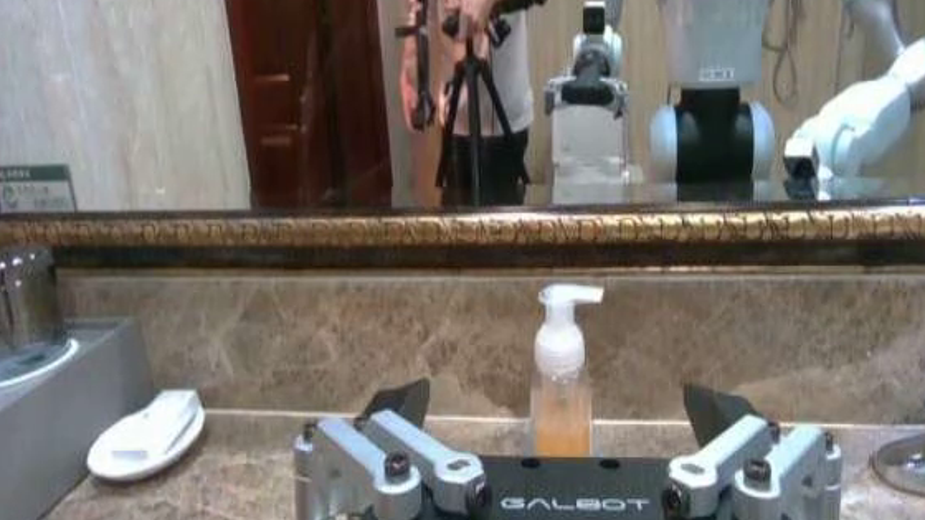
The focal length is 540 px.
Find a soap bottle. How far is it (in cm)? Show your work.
Pixel: (562, 418)
Endpoints: (536, 369), (585, 372)
Size in the image = sqrt((585 - 536)^2 + (372 - 369)^2) = 49 px
True size ≈ 4.0 cm
Distance = focal length * true size / size in the image = 540 * 4.0 / 49 = 44.1 cm
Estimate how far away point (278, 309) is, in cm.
56.5
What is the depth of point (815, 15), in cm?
226.0
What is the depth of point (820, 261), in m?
0.504
